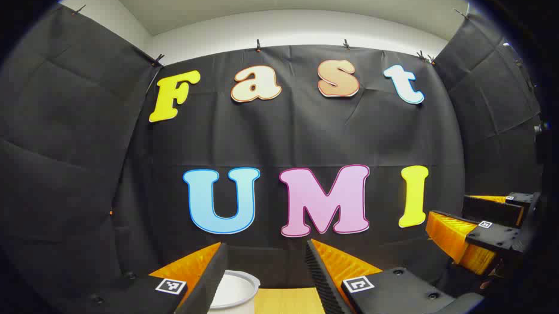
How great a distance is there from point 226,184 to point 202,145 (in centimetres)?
21.4

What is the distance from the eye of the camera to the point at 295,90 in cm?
75.4

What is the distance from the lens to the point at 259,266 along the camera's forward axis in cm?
64.2

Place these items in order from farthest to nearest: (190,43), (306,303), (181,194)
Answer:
(190,43), (181,194), (306,303)

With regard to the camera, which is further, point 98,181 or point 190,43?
point 190,43

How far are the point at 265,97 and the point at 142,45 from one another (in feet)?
6.499

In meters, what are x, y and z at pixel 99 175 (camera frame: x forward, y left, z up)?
(0.574, 0.799, -0.090)

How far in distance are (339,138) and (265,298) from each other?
2.570 feet

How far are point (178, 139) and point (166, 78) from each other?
1.515 ft

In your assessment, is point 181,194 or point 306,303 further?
point 181,194

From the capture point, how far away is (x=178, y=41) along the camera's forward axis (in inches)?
56.13

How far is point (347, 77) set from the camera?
769mm

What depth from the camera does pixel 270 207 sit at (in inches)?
26.81

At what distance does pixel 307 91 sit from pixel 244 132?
13.00 inches

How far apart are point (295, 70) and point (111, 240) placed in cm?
126.8

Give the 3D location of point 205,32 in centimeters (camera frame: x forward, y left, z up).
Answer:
(143.9, 70.0, 143.7)

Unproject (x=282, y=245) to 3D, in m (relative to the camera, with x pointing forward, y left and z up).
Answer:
(0.660, -0.018, -0.385)

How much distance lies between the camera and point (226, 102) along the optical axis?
773 millimetres

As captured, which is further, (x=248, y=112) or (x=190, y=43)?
(x=190, y=43)

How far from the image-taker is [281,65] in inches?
31.49

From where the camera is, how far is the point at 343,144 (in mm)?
713

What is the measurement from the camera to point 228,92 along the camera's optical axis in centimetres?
78.4

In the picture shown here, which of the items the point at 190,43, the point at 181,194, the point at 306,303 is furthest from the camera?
the point at 190,43
